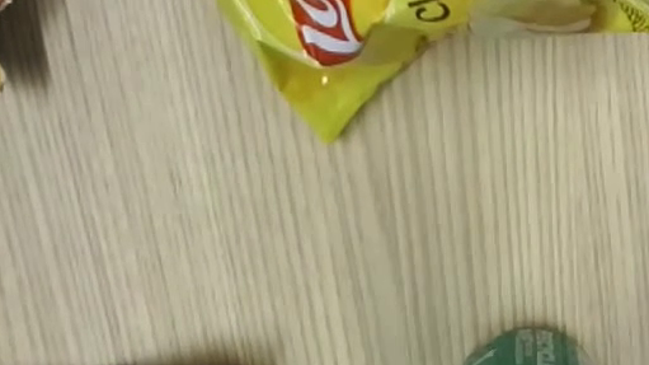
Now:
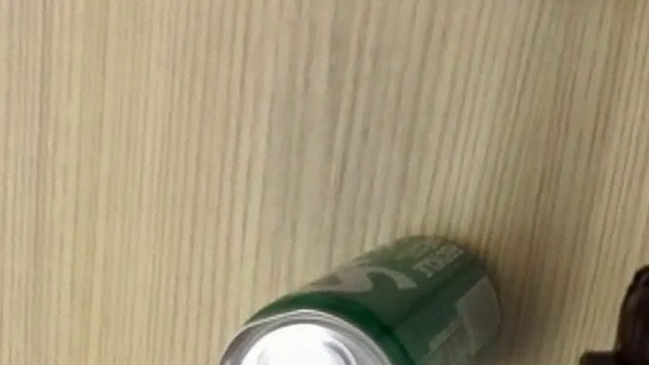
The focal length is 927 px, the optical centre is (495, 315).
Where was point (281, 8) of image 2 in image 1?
[319, 173]
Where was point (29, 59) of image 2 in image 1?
[86, 287]
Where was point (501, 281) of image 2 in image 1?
[584, 345]
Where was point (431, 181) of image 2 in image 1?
[498, 280]
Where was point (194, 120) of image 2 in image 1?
[264, 293]
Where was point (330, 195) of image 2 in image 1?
[410, 320]
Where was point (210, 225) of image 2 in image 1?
out of view
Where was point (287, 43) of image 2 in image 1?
[333, 202]
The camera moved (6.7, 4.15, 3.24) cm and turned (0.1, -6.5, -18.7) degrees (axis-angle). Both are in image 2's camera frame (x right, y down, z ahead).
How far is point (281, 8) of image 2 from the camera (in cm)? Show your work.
Match in image 1: (319, 173)
Lens distortion: small
With the camera's turn undone = (319, 173) rotated by (-0.1, 6.5, 18.7) degrees = (478, 145)
Parallax in x = 478 - 281 = 197 px
Pixels from centre = 478 - 495 = -17 px
Depth = (focal length * move right - pixels from centre * move ahead) / parallax = (927 * 6.7 - (-17) * 3.24) / 197 = (6210.9 - (-55.08)) / 197 = 6265.98 / 197 = 31.8 cm
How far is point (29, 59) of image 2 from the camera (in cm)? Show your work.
Match in image 1: (86, 287)
Lens distortion: small
With the camera's turn undone = (86, 287) rotated by (-0.1, 6.5, 18.7) degrees = (233, 182)
Parallax in x = 233 - 29 = 204 px
Pixels from centre = 233 - 495 = -262 px
Depth = (focal length * move right - pixels from centre * move ahead) / parallax = (927 * 6.7 - (-262) * 3.24) / 204 = (6210.9 - (-848.88)) / 204 = 7059.78 / 204 = 34.6 cm
